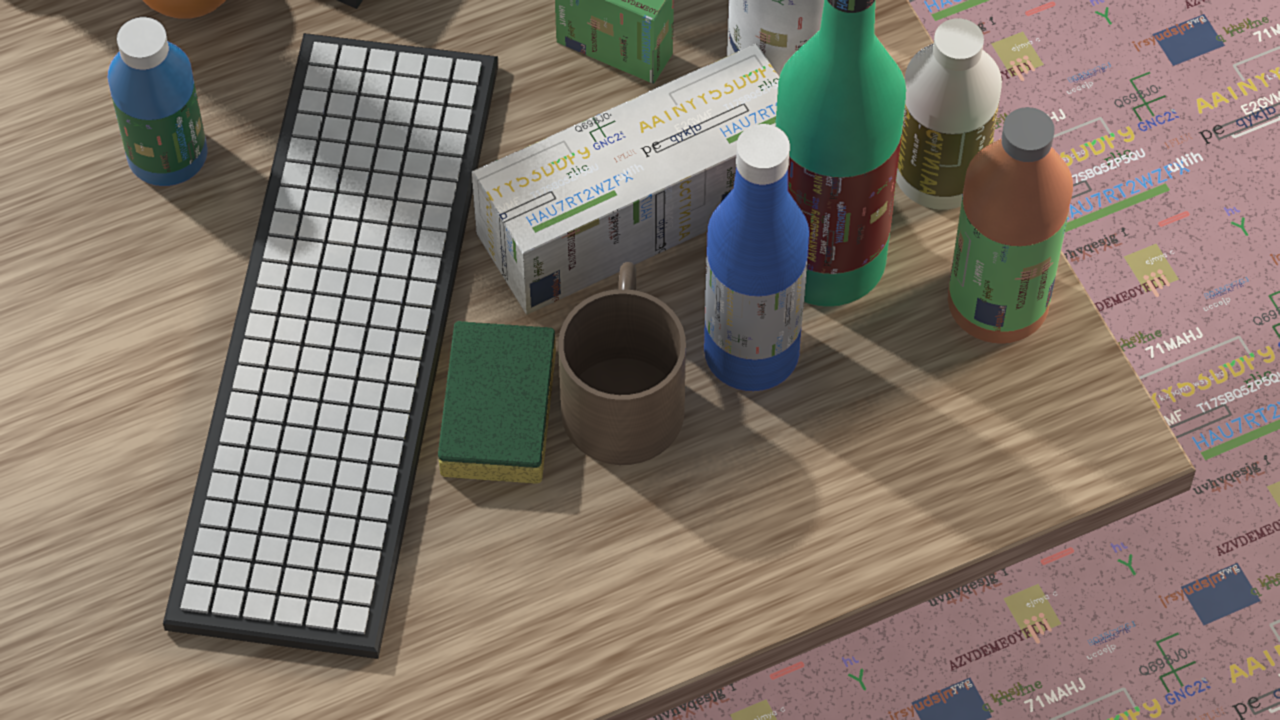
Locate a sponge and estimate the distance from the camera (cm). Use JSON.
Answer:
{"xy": [497, 402], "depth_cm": 206.5}

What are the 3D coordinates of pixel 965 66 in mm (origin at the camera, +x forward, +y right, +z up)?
(2055, 198, 179)

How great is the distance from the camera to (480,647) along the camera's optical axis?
201.3cm

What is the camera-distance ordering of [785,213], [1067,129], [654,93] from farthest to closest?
[1067,129] → [654,93] → [785,213]

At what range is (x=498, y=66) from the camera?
2.223 metres

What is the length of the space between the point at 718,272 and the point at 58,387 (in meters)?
0.427

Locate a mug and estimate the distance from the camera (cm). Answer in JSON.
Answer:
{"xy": [622, 374], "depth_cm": 210.2}

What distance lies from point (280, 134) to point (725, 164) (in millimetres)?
298

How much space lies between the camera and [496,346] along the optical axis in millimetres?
2085

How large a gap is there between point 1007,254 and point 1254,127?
1.170m

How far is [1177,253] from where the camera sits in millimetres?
3064

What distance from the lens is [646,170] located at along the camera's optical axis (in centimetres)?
209.3

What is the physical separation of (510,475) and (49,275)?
0.332 meters

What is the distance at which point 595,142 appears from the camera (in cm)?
210.4

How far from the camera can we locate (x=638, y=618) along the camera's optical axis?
2.023 metres

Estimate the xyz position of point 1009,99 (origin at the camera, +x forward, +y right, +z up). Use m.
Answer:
(3.148, 0.345, 0.243)

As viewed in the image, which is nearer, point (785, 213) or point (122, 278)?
point (785, 213)

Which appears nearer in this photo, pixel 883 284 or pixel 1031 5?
pixel 883 284

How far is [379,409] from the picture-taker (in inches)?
81.82
